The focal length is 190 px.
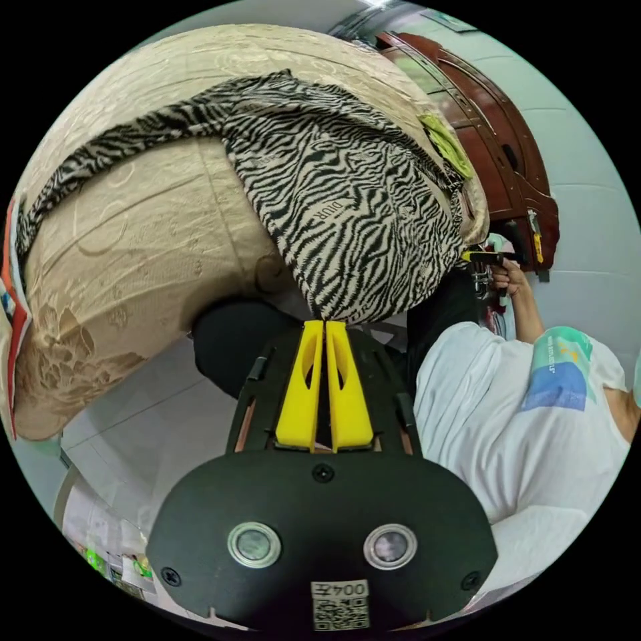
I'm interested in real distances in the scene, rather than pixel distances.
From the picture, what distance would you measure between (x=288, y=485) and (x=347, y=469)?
0.059ft

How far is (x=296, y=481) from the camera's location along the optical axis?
4.4cm

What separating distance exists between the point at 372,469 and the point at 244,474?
0.129 feet

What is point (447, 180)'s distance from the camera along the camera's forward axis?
0.61m

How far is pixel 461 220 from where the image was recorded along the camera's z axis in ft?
2.22

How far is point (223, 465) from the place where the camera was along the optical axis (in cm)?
4.5

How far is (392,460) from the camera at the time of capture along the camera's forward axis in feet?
0.16

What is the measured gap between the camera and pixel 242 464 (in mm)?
47

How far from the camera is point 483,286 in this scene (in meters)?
0.96

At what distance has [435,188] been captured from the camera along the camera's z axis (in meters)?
0.55

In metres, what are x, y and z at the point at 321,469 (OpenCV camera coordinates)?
(-0.001, 0.043, 0.048)

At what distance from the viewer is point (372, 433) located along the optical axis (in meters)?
0.06

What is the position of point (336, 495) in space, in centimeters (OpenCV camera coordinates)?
(0.4, 4.8, 4.1)

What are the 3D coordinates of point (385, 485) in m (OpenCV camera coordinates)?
(0.018, 0.047, 0.042)
